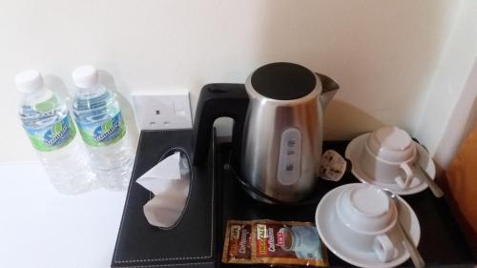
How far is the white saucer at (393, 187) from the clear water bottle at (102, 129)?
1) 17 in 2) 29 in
1
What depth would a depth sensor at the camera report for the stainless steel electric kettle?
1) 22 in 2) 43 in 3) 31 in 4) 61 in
3
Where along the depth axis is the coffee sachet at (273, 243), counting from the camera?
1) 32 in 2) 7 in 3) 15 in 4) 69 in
1
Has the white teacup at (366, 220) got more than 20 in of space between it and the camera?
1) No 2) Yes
2
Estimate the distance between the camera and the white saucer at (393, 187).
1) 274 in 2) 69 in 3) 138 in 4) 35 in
4
